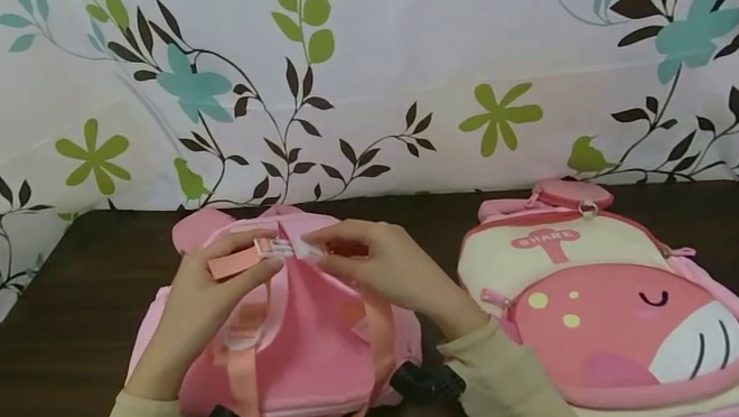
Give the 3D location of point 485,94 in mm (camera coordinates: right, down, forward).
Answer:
(137, -150, 611)

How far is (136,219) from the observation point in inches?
32.13

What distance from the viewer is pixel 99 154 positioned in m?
0.664

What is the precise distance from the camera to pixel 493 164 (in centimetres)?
72.4

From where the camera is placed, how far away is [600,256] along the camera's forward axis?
0.616m

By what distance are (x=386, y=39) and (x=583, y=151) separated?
0.342 metres

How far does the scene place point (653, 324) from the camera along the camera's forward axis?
52.3 centimetres

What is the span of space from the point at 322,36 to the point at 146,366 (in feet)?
1.241

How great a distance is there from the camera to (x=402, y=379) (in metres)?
0.442

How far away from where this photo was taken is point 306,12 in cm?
49.5

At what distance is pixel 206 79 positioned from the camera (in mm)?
576

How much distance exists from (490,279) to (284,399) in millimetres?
259

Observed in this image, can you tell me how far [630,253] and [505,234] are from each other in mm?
132

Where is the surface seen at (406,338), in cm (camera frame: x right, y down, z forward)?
(3.6, 14.2, 54.4)

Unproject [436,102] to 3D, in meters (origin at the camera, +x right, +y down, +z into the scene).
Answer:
(0.079, -0.140, 0.609)

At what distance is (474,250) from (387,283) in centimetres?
22.5

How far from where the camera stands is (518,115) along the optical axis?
2.119ft
